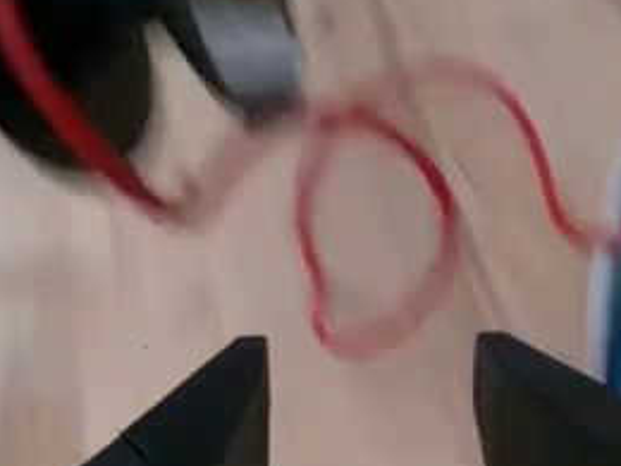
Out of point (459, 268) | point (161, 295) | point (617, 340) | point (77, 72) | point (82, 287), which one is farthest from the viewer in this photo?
point (82, 287)

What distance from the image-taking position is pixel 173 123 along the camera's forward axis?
0.449 meters

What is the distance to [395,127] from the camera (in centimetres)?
36.5

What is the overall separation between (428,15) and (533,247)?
14.2cm

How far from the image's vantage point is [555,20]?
13.63 inches

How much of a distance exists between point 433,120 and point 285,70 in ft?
0.769

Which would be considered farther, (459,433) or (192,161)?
(192,161)

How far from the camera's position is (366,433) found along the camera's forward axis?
1.001 ft

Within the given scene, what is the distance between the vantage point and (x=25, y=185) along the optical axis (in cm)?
49.6

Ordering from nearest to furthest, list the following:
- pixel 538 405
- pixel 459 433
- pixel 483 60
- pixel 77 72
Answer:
pixel 538 405, pixel 77 72, pixel 459 433, pixel 483 60

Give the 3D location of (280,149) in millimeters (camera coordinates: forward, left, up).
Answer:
(396, 15, 43)

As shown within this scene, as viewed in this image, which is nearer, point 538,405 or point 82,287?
point 538,405

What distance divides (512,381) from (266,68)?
6.5cm

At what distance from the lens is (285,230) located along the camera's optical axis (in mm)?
371

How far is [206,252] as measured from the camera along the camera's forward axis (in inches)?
15.38

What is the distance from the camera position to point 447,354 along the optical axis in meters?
0.302

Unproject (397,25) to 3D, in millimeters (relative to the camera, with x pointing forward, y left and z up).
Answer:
(393, -44, 105)

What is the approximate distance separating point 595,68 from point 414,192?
0.091 metres

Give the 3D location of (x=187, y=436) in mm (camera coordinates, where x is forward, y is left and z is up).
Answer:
(74, 12, -19)

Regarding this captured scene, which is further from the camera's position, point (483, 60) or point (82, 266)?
point (82, 266)

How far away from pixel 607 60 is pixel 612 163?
0.051m

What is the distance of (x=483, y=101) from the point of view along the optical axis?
34.7 cm

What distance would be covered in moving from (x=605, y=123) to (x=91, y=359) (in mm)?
269
